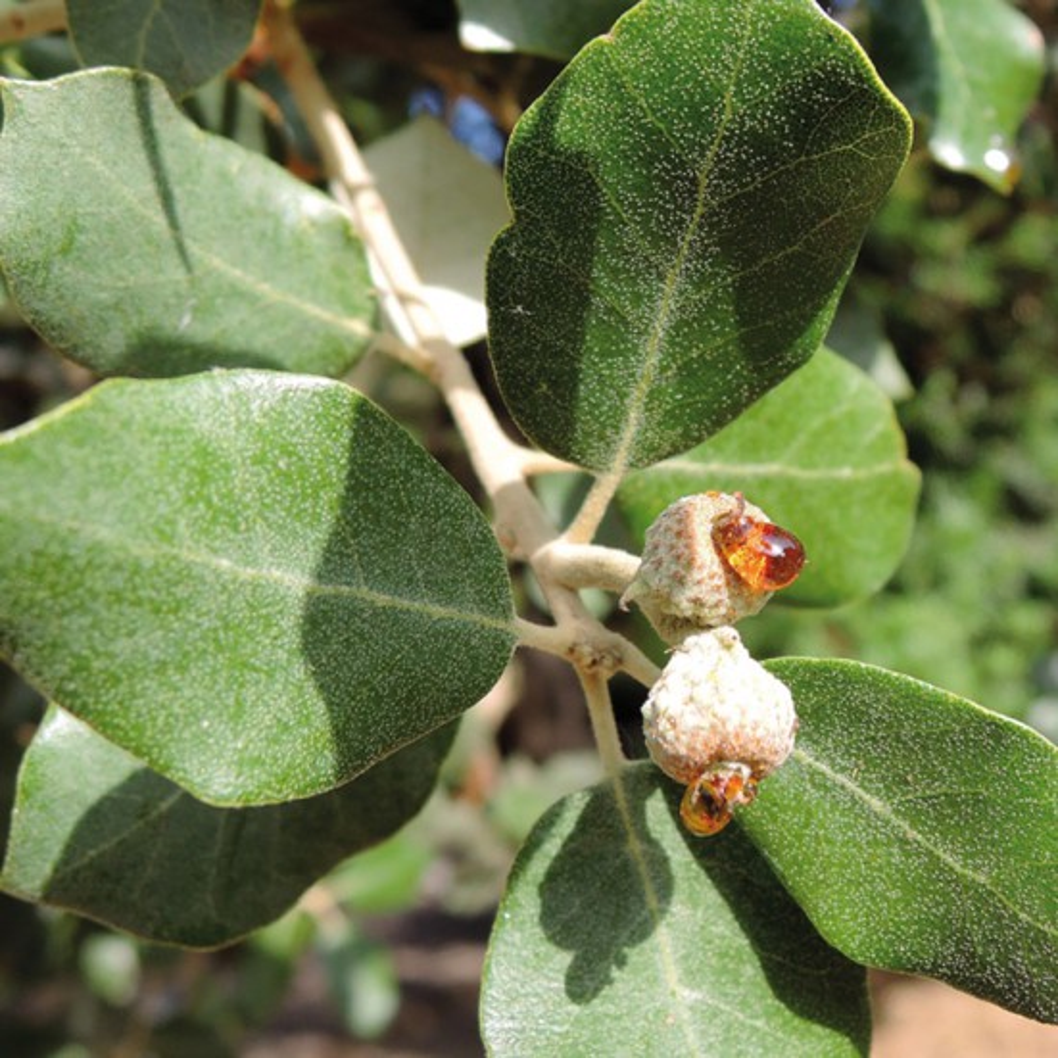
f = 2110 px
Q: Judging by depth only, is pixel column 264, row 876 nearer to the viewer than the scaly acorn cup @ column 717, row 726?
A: no
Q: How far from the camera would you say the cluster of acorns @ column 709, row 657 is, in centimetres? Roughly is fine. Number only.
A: 16
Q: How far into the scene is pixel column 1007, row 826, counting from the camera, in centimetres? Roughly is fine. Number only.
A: 17
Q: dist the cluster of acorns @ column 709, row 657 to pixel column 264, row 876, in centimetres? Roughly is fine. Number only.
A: 6
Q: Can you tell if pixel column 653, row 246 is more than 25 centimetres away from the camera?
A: no
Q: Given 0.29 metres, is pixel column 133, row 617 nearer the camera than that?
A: yes
